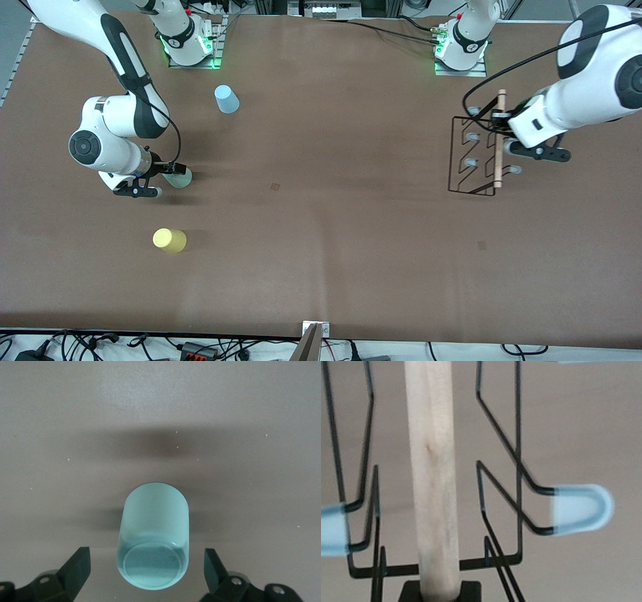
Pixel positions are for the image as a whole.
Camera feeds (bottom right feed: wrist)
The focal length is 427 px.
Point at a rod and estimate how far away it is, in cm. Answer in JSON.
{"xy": [424, 395], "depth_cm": 12.0}
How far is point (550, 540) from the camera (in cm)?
55.3
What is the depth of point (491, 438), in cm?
48.9
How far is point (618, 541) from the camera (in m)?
0.561
